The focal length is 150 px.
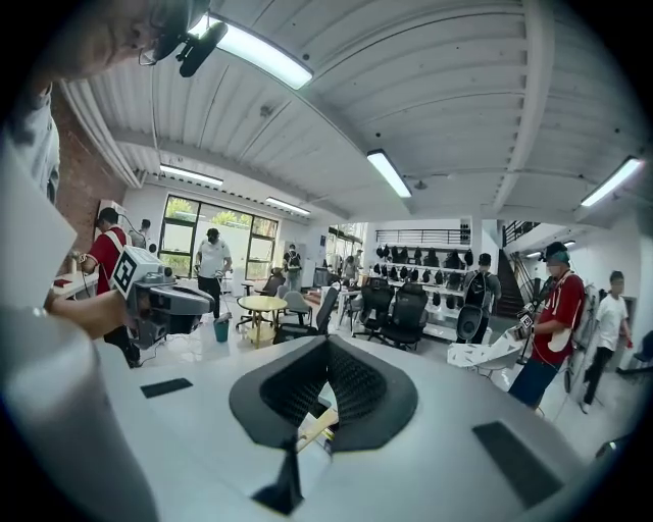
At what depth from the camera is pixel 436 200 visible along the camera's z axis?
2788mm

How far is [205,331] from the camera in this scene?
1.965 m

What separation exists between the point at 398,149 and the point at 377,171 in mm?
635

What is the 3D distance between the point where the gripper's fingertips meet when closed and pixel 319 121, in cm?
216.5

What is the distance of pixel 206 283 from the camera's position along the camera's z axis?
7.066 ft

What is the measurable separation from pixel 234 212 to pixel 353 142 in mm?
4220

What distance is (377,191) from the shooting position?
2.996 m

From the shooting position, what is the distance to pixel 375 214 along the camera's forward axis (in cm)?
413.9

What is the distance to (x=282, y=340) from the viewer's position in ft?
4.727

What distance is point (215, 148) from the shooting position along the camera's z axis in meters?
1.839

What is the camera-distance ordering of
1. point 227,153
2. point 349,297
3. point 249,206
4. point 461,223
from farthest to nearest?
point 461,223 > point 249,206 > point 349,297 > point 227,153

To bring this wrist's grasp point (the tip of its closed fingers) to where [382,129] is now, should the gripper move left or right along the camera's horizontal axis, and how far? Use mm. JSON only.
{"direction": "right", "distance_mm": 654}

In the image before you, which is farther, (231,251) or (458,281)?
(231,251)

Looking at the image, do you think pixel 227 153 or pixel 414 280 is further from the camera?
pixel 414 280

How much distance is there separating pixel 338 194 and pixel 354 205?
86.6 cm

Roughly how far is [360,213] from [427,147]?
3.010 m

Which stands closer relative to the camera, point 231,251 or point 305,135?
point 305,135

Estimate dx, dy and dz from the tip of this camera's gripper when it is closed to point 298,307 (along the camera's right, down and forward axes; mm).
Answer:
(-416, 613, 2121)

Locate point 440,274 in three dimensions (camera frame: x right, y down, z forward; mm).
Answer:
(2143, 226, 2528)

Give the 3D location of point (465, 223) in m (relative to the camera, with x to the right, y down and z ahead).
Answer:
(8.057, -2.269, 7.015)

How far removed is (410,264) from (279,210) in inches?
168.87

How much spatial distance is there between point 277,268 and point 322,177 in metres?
2.012

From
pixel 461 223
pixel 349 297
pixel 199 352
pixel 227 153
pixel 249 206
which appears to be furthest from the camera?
pixel 461 223

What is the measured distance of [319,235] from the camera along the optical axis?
576.8 cm

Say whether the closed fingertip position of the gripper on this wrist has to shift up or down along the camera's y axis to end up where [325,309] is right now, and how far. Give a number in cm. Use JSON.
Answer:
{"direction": "down", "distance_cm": 44.1}

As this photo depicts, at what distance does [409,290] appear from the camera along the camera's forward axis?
2.335m

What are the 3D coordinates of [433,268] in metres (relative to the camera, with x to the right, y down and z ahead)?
(2.052, 0.113, 2.635)
